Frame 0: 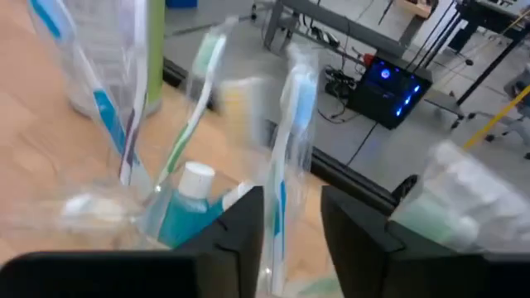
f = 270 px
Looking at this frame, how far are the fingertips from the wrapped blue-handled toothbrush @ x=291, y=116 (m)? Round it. 0.06 metres
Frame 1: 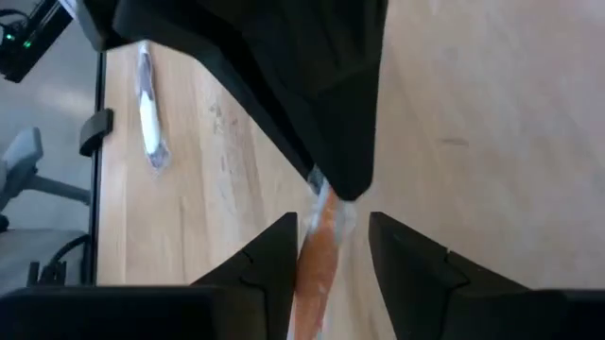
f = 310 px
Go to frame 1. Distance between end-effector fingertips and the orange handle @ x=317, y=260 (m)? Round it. 0.02 metres
